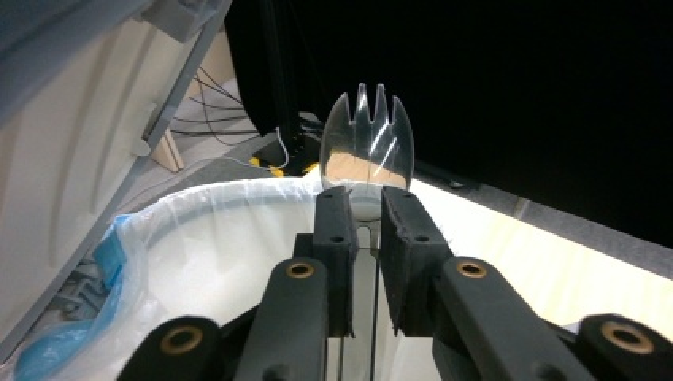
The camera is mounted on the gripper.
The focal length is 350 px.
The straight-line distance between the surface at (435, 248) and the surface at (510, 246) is 473 millimetres.
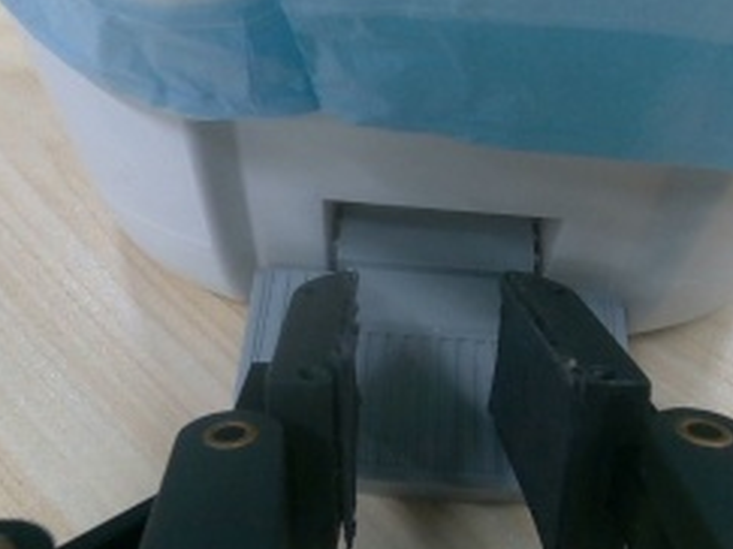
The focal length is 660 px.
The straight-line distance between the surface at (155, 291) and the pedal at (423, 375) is 69 millimetres.
